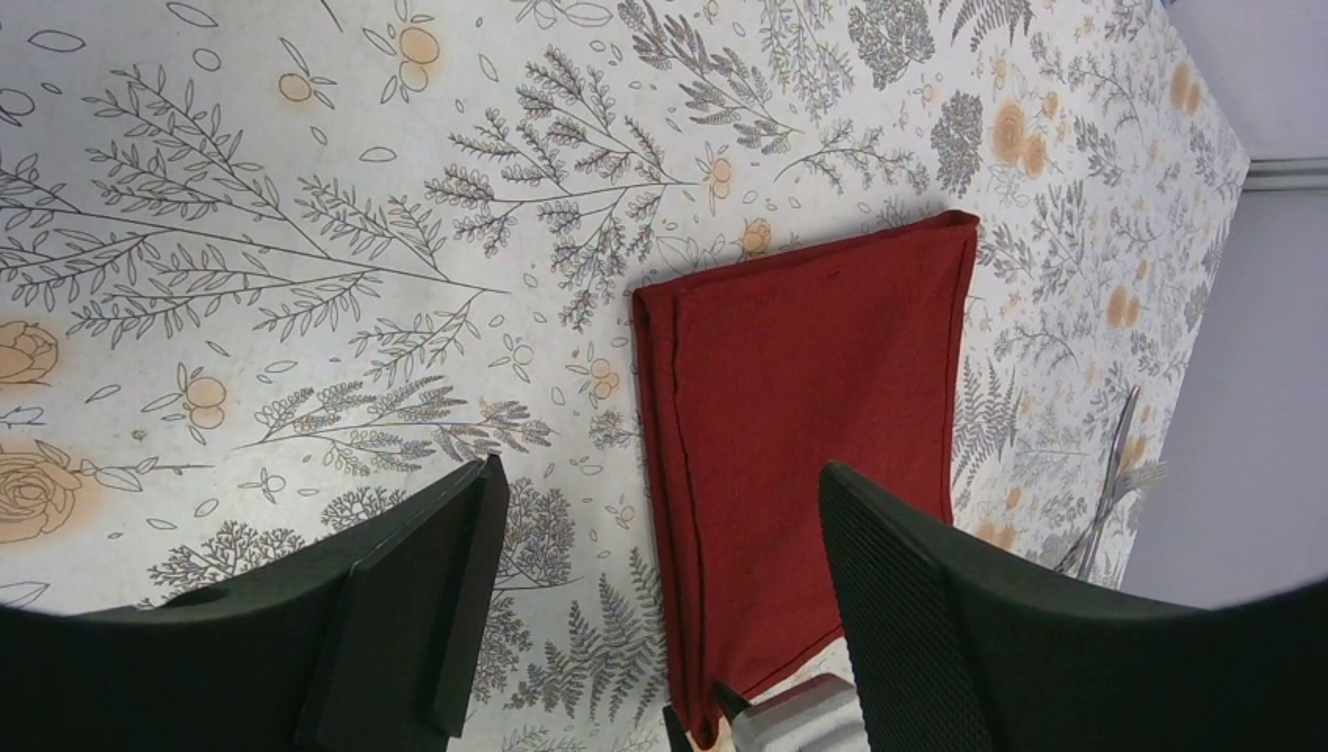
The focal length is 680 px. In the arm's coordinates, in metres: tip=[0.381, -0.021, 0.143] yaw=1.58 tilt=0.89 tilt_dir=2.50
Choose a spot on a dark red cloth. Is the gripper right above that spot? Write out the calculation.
Dark red cloth: pixel (799, 343)
Going straight down, the gripper lands at: (450, 375)
Error right in the image ≈ 0.177 m
Error up in the image ≈ -0.003 m
Image right, in the arm's axes = (cos(yaw), sin(yaw)) = (cos(1.58), sin(1.58)) = (-0.009, 1.000)
Image up, in the arm's axes = (-sin(yaw), cos(yaw)) = (-1.000, -0.009)
Move = error right * image right + error up * image up = 0.177 * (-0.009, 1.000) + (-0.003) * (-1.000, -0.009) = (0.001, 0.177) m
Goal = tip + move = (0.381, -0.021) + (0.001, 0.177) = (0.382, 0.156) m
Length of the move = sqrt(0.001^2 + 0.177^2) = 0.177 m
Lined up (within 0.02 m)? 0.177 >= 0.02, so no
